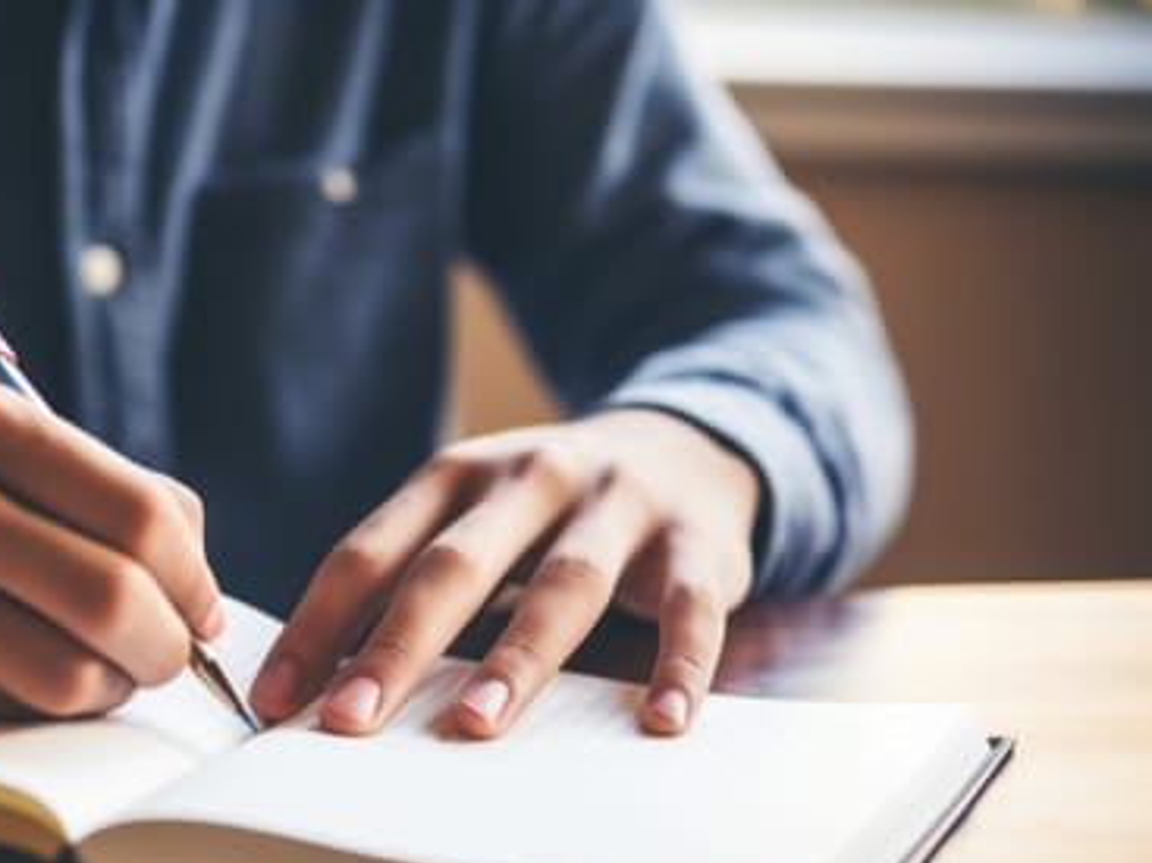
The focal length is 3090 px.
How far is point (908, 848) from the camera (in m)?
0.528
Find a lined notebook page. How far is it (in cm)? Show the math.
Position in the image: (591, 789)
Edge pixels: (133, 814), (980, 751)
Apparent span = sqrt((980 - 133)**2 + (814 - 751)**2) = 849 px
Real span ~ 14.5 cm
Depth = focal length * real span / apparent span = 3090 * 14.5 / 849 = 52.8 cm
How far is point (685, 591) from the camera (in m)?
0.619
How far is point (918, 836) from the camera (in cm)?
53.3
